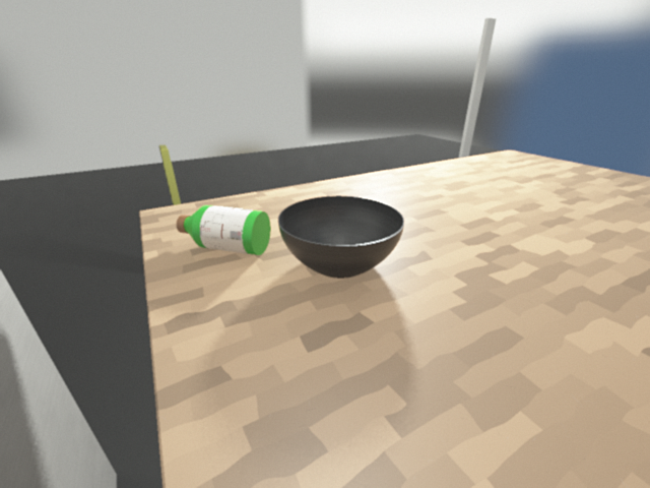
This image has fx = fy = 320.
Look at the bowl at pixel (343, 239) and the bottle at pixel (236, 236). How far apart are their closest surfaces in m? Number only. 0.038
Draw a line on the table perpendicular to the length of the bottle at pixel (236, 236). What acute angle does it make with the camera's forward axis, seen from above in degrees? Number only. 15
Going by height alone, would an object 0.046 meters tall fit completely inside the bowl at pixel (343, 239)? yep
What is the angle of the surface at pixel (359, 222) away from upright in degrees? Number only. 31
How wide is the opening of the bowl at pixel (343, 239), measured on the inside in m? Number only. 0.170
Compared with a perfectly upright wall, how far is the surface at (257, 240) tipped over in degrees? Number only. 0
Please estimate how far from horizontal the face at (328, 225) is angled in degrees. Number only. 55
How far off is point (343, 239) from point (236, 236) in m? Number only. 0.169
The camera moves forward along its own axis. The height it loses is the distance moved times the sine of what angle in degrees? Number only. 28
